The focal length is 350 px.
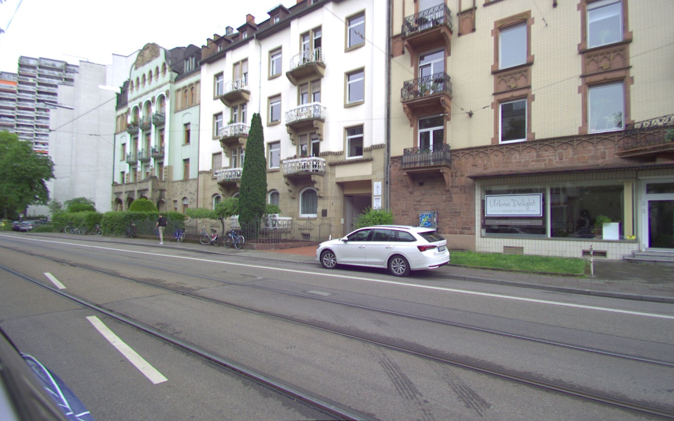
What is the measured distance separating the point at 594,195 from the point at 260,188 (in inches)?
711

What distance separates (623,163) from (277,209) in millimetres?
17445

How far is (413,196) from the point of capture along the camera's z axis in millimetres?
19226

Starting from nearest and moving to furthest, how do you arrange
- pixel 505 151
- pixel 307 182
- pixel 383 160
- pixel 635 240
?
pixel 635 240, pixel 505 151, pixel 383 160, pixel 307 182

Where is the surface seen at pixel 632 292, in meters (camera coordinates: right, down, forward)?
(7.26, 1.94, 8.45)

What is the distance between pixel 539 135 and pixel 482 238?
5.12m

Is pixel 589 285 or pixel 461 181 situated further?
pixel 461 181

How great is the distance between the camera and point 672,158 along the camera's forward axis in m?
12.7

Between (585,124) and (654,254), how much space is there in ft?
17.9

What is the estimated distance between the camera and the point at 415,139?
19.3m

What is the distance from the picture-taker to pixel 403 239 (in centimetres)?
1034

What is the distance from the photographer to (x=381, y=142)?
66.8 feet

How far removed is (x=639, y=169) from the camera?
13473mm

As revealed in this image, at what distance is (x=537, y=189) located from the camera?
1783 cm

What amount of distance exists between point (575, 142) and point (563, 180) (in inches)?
63.5

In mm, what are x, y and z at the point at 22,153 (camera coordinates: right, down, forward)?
(-44785, -7885, 50658)

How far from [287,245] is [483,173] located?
34.2ft

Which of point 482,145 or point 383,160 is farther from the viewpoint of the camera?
point 383,160

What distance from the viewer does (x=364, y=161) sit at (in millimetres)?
20924

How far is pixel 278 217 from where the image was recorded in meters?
23.7

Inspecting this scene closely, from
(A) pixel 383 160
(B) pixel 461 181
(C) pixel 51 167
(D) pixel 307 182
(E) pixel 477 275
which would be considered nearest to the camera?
(E) pixel 477 275

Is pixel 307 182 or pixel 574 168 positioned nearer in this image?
pixel 574 168

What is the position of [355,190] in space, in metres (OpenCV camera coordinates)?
(1.49, -1.16, 22.43)
